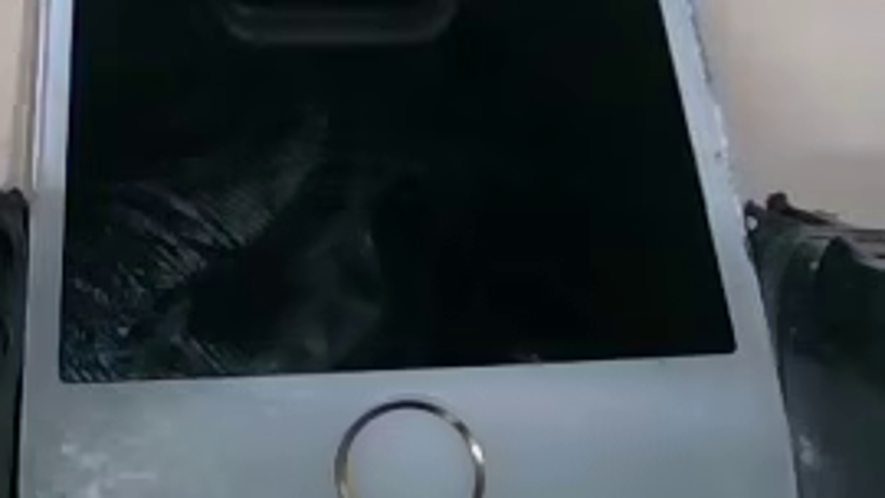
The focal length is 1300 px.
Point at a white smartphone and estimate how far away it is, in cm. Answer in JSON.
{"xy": [394, 312], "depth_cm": 9.6}
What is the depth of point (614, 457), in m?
0.09
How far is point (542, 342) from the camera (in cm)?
9.4
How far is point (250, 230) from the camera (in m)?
0.10
